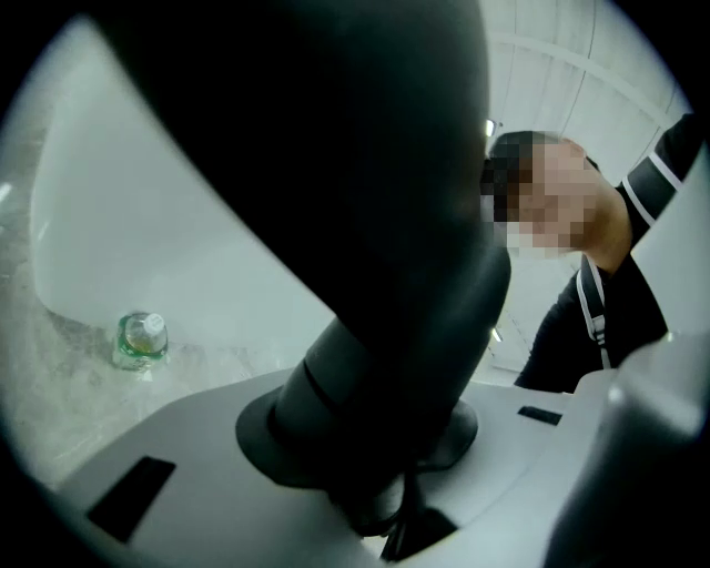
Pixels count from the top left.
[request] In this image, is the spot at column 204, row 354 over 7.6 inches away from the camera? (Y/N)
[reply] Y
